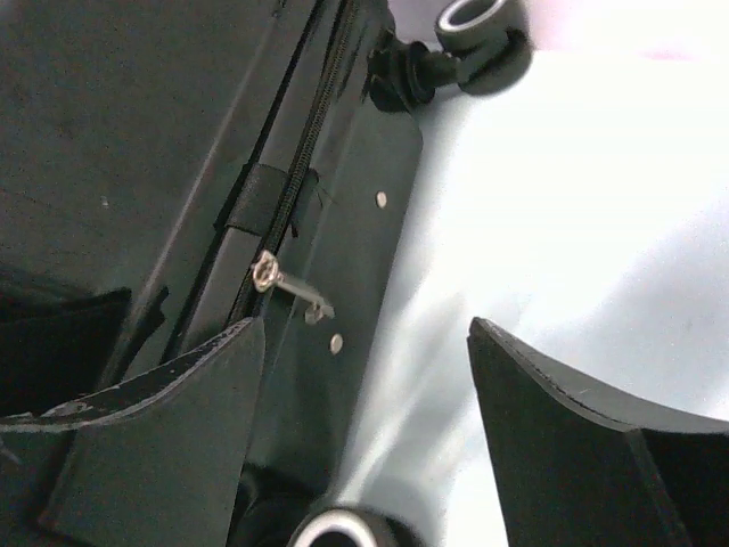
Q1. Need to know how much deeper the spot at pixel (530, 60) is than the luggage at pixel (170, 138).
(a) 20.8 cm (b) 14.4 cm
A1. (b) 14.4 cm

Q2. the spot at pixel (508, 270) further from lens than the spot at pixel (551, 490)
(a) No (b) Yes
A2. (b) Yes

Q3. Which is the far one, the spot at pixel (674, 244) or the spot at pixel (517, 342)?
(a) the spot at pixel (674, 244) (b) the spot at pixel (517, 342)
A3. (a) the spot at pixel (674, 244)

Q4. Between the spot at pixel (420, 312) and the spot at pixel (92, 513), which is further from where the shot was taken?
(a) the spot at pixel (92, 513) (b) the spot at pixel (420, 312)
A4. (b) the spot at pixel (420, 312)

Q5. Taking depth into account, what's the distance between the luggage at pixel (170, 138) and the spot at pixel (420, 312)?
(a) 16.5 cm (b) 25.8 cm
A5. (a) 16.5 cm

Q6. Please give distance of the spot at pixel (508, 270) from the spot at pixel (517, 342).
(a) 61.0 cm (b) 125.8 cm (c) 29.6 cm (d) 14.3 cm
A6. (d) 14.3 cm

